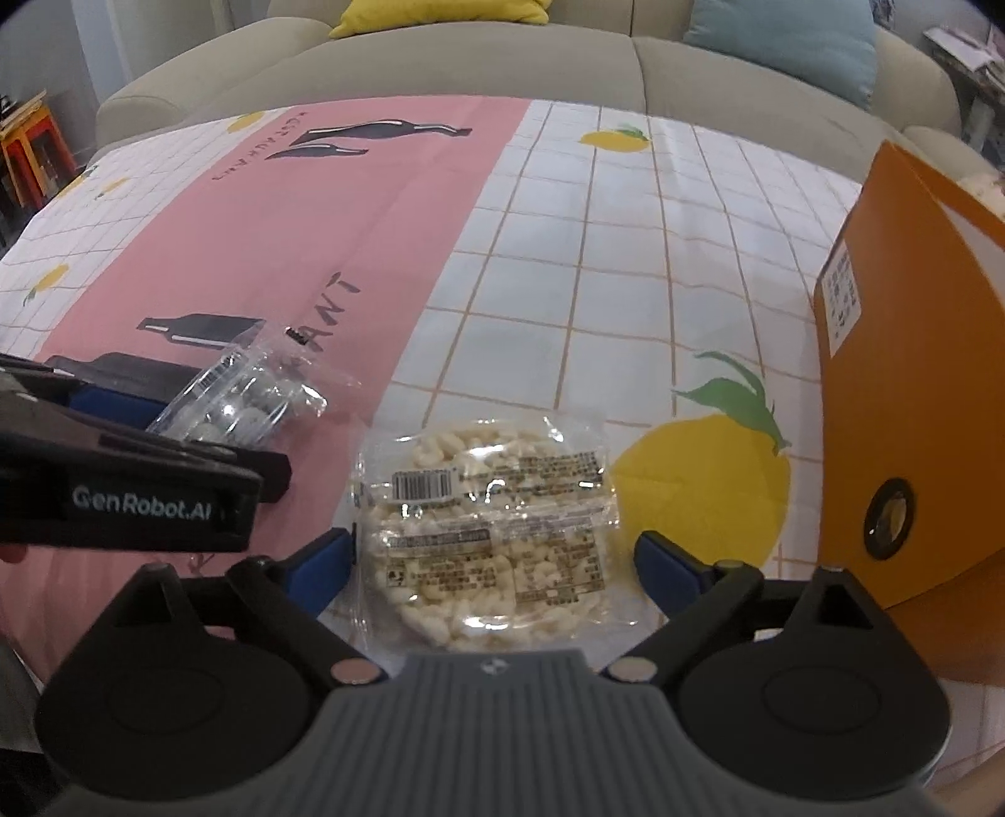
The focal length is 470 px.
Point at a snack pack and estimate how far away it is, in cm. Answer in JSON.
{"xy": [490, 523], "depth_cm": 12.9}
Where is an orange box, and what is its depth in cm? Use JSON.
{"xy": [887, 534], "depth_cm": 10.5}
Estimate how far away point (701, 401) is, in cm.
19.2
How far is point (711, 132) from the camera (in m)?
0.39
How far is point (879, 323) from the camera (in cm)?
14.5
